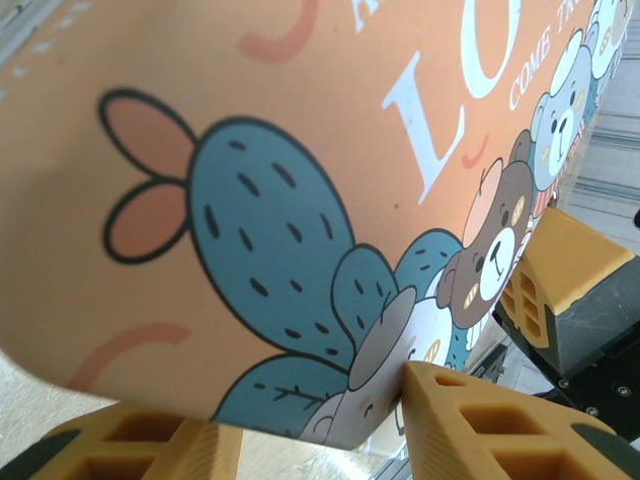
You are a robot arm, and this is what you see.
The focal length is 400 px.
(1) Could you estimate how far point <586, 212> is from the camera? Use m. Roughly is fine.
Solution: ~0.61m
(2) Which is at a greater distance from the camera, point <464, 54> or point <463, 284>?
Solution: point <463, 284>
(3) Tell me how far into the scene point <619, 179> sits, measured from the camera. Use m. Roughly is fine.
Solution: ~0.58m
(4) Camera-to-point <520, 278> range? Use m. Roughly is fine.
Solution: ~0.17m
